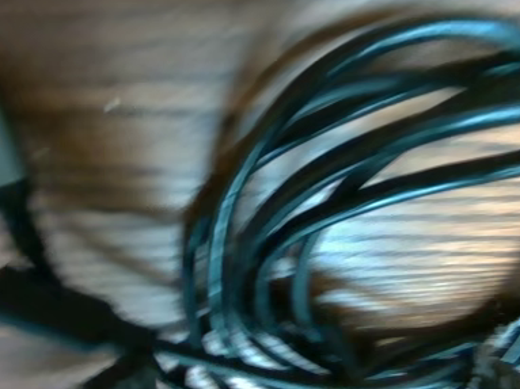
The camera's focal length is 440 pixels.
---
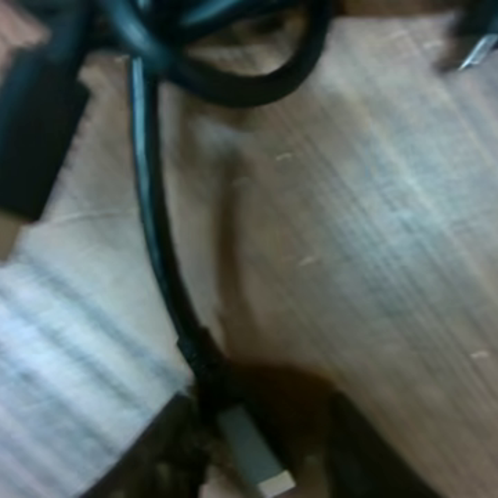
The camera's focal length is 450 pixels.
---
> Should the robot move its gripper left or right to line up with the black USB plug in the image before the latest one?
Left.
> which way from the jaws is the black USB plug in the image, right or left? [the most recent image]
Left.
